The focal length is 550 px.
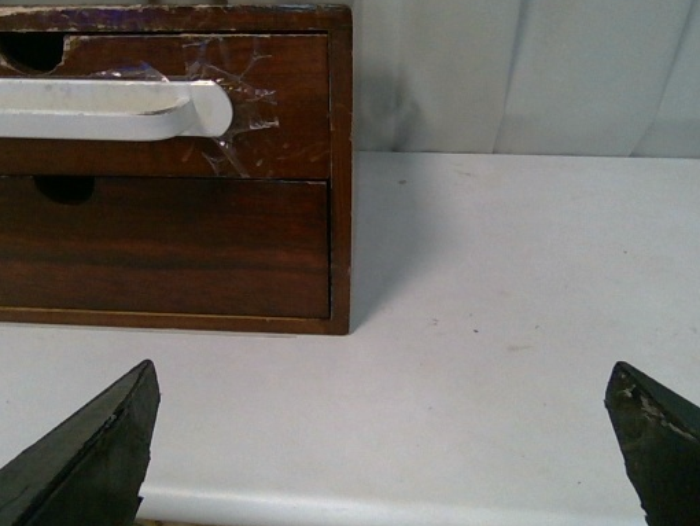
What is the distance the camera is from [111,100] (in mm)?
291

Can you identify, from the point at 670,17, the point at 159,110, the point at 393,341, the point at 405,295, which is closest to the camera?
the point at 159,110

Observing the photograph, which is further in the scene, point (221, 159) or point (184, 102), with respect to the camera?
point (221, 159)

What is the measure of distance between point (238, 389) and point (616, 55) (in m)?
0.520

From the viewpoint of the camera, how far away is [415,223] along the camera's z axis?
20.69 inches

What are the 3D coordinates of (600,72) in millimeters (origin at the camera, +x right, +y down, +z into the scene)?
(270, -206, 592)

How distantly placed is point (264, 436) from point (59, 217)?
0.620 ft

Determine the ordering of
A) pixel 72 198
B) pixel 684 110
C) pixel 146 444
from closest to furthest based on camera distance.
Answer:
1. pixel 146 444
2. pixel 72 198
3. pixel 684 110

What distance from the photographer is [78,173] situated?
32.0 cm

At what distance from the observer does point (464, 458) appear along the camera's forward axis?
0.303 meters

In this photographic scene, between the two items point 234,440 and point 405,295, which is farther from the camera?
point 405,295

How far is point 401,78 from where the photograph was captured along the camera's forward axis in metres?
0.612

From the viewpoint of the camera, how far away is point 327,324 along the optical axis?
1.240ft

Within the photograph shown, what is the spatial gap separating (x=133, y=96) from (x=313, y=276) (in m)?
0.152

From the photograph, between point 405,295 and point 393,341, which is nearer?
point 393,341

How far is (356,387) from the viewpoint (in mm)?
344

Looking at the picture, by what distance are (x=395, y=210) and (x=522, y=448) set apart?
0.286m

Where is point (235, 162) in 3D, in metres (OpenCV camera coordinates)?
(-0.067, -0.058, 0.314)

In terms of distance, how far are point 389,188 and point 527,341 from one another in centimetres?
25.3

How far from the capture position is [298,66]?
0.932 feet

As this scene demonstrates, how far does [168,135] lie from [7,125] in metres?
0.083

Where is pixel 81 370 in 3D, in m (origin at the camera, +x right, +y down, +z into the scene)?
(-0.176, 0.070, 0.352)

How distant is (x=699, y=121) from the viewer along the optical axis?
62.3cm
